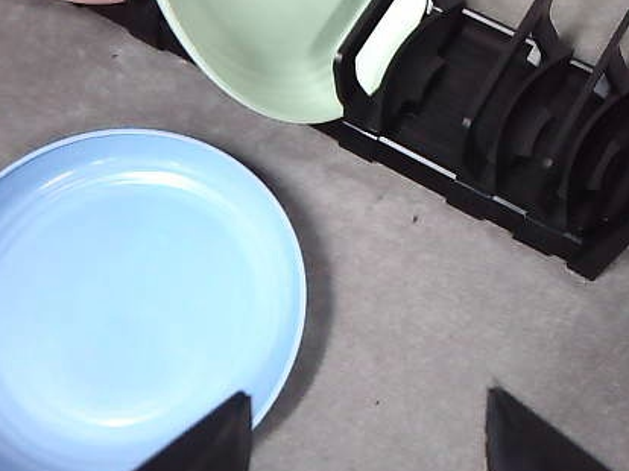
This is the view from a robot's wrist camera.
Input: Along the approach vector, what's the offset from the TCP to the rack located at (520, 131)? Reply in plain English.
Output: Along the tool axis, the rack located at (520, 131) sits beyond the tool tip by 0.291 metres.
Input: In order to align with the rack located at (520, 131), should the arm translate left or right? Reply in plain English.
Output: Relative to the end effector, the rack located at (520, 131) falls on the right.
